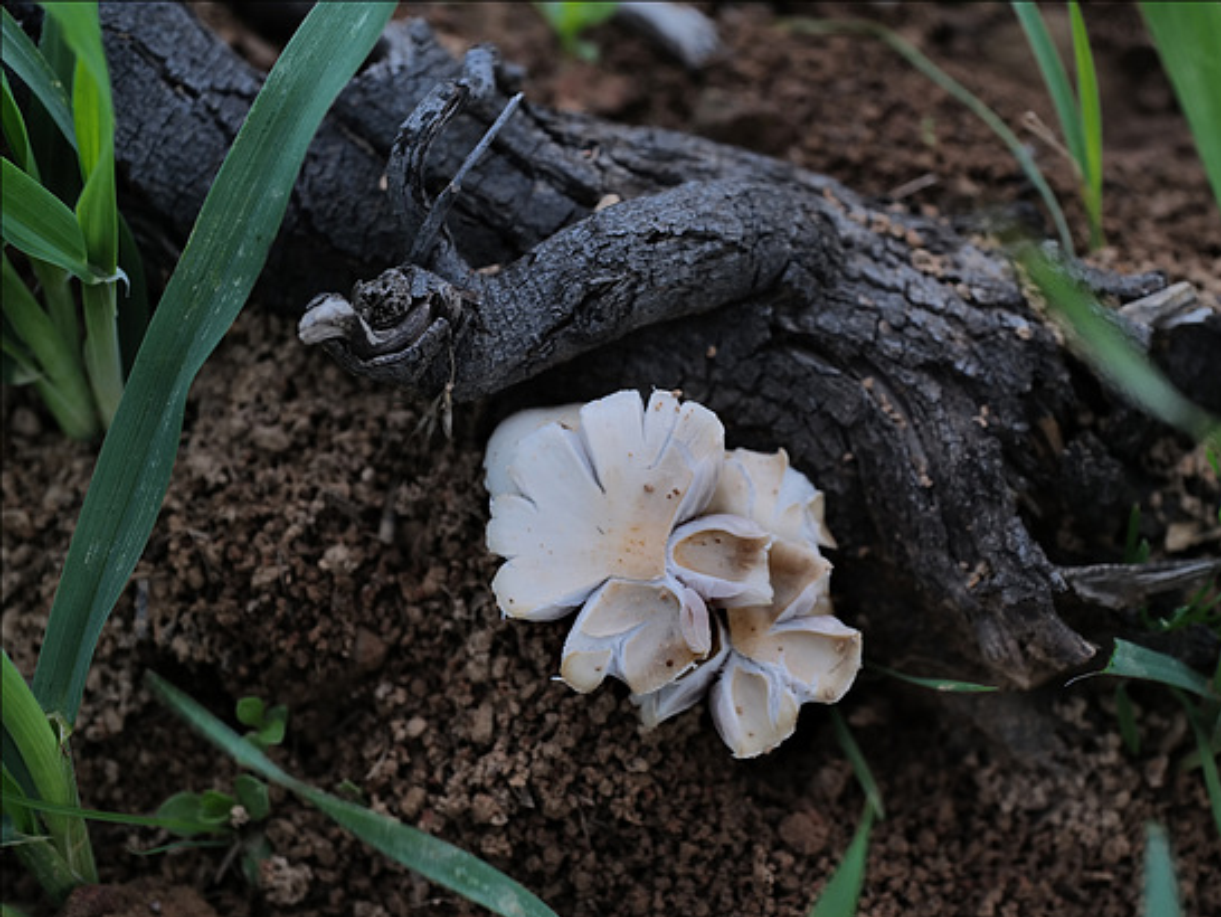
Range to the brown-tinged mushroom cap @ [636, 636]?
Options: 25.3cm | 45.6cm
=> 25.3cm
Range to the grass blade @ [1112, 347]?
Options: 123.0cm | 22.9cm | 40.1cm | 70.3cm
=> 22.9cm
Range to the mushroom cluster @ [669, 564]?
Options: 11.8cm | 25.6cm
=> 25.6cm
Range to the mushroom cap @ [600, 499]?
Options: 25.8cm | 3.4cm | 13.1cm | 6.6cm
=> 25.8cm
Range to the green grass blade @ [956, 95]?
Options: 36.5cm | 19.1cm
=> 36.5cm
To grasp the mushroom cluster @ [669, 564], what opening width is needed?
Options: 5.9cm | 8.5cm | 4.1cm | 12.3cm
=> 5.9cm
